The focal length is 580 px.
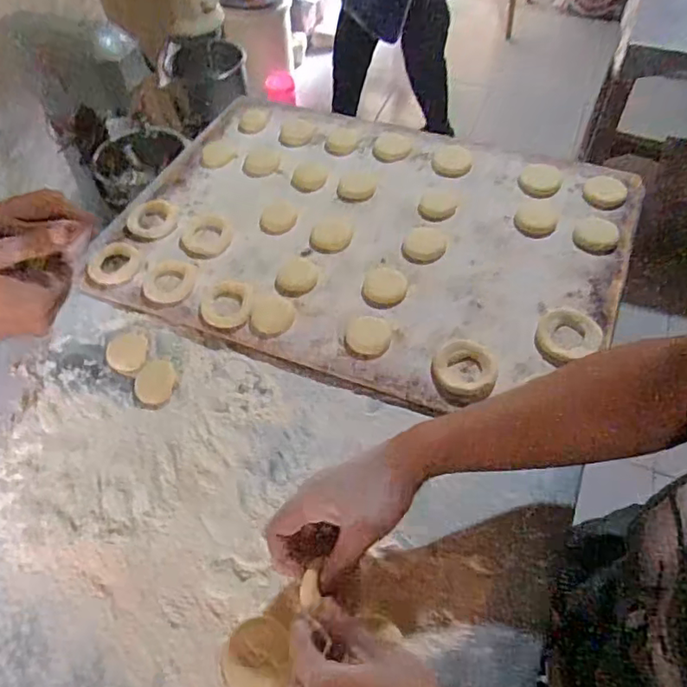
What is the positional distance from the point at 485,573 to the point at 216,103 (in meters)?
1.852

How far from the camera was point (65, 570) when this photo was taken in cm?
50.3

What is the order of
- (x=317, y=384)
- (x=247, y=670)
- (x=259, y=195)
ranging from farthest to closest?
(x=259, y=195) → (x=317, y=384) → (x=247, y=670)

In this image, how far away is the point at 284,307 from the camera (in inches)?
26.08

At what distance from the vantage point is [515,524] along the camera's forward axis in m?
0.516

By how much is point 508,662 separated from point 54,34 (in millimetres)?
1694

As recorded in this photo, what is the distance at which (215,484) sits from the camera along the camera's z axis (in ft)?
1.805

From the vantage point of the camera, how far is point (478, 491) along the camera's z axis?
533 millimetres

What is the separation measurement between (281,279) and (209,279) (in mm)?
86

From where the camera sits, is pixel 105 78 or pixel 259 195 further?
pixel 105 78

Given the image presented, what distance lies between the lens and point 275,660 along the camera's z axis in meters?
0.455

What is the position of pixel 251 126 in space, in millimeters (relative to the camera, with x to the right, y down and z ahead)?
(-139, -327, 873)

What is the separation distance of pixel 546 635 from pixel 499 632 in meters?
0.035

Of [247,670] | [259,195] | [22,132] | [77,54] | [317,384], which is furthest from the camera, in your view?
[22,132]

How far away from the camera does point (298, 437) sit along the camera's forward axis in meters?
0.582

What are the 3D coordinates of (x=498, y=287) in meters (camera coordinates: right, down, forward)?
(0.182, -0.065, 0.677)

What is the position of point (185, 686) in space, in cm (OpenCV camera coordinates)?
(-12.4, 26.9, 45.5)

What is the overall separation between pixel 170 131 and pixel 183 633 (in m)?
1.692

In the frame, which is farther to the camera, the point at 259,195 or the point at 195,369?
the point at 259,195

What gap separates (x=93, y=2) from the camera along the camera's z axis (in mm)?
1741

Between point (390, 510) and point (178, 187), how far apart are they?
22.43 inches

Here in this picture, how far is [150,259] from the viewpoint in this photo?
70.6cm
